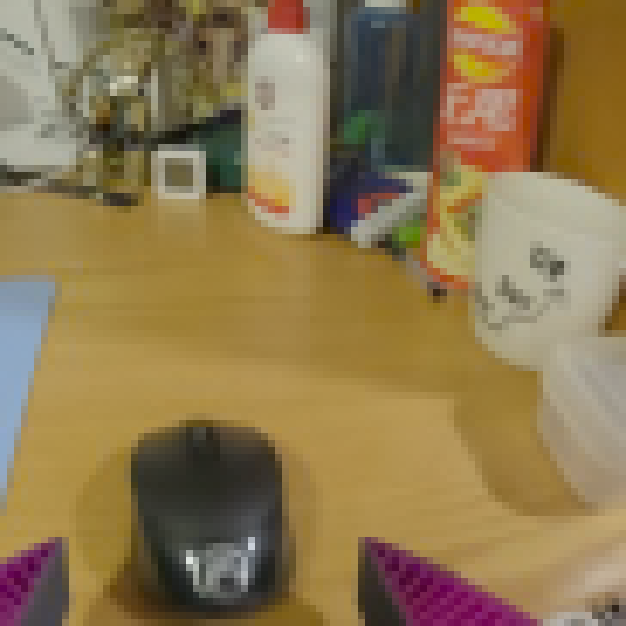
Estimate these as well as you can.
Input: How far from the camera would you say the point at 65,154 is? Use cm. Answer in a sentence.
Output: The point at 65,154 is at a depth of 54.8 cm.
Input: Length of the straight line joining the point at 113,10 and the point at 567,85? Use cm. Answer in a sentence.
Output: Between the point at 113,10 and the point at 567,85, the distance is 40.5 cm.
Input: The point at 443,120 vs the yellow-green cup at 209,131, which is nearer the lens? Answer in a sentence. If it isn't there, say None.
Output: None
Input: Give me the depth of the wooden desk at 464,478. Use cm. Answer in a sentence. If it isn't there, say None.
Output: The image puts the wooden desk at 464,478 at a depth of 26.4 cm.
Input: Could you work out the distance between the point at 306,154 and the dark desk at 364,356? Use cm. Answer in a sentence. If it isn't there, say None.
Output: None
